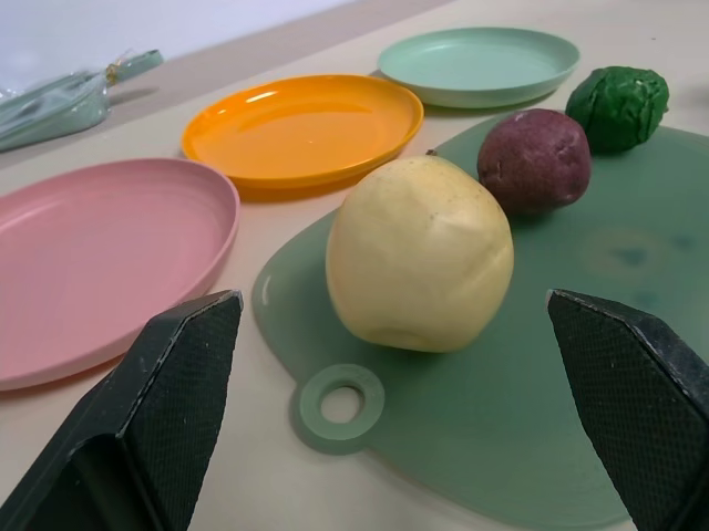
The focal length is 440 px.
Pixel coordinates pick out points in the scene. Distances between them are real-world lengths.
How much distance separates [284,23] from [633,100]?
0.63 meters

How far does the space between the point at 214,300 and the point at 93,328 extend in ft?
0.55

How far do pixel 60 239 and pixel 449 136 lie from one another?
0.29m

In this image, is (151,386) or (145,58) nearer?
(151,386)

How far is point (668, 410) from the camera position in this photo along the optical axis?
6.3cm

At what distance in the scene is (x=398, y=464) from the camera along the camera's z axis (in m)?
0.15

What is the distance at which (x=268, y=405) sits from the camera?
178mm

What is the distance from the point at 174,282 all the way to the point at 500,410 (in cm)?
17.4

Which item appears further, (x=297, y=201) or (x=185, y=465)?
(x=297, y=201)

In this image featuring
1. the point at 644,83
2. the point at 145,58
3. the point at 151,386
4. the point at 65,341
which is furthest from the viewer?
the point at 145,58

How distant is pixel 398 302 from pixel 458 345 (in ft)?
0.11

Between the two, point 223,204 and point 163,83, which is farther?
point 163,83

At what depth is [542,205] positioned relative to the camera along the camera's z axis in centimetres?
22.3

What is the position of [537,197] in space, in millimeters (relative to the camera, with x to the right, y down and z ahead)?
(92, -36, 220)

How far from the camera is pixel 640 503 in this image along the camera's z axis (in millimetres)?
69

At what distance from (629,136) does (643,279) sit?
0.372 ft

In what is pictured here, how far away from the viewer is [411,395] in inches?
6.82

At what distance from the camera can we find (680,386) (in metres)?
0.06

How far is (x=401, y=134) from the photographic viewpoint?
0.35 m

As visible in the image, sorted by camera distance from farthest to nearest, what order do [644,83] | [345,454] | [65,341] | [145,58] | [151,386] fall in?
1. [145,58]
2. [644,83]
3. [65,341]
4. [345,454]
5. [151,386]

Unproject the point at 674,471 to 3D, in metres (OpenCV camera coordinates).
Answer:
(0.046, 0.029, 0.062)

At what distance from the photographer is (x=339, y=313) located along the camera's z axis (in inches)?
6.58

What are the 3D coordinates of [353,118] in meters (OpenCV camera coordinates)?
(0.000, -0.131, 0.384)
